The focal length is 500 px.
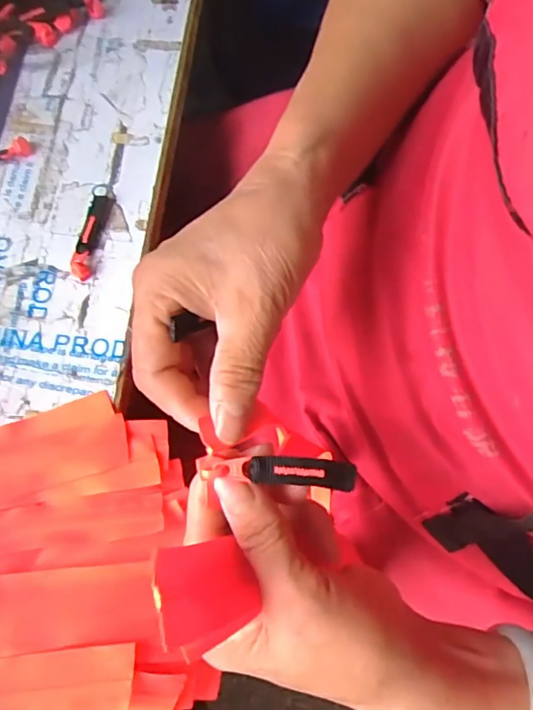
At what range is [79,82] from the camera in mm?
400

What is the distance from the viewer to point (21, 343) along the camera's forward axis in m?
0.34

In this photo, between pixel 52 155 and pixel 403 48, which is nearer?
pixel 403 48

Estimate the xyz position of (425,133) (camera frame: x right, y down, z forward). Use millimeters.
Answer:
(90, -125, 282)

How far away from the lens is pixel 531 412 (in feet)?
0.75

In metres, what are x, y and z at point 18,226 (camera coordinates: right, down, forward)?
(-0.180, -0.094, 0.363)

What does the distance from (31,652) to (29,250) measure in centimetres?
25.3

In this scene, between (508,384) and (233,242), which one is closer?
(233,242)

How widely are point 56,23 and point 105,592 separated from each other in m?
0.43

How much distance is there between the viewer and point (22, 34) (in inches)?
15.74

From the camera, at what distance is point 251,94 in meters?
0.73

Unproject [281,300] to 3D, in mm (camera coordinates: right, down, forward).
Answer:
(6, -23, 211)

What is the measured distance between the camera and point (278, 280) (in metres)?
0.21

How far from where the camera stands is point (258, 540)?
0.20 metres

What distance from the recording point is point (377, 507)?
0.33 m

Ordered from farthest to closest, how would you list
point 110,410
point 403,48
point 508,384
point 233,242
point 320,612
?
point 110,410, point 403,48, point 508,384, point 233,242, point 320,612

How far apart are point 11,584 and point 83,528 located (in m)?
0.04

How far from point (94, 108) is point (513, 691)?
1.491 feet

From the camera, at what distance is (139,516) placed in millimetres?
294

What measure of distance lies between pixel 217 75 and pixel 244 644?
71.8 centimetres

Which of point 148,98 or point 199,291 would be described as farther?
point 148,98

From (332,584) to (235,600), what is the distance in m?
0.04

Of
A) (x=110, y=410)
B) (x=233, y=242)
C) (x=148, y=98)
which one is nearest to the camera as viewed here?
(x=233, y=242)
